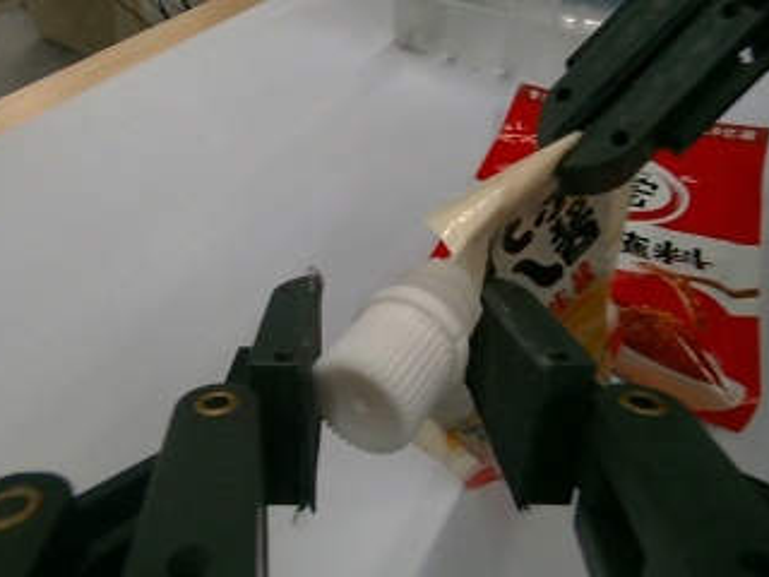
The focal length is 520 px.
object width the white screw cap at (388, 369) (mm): 19
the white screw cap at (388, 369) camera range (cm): 7.7
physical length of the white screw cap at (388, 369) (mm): 35
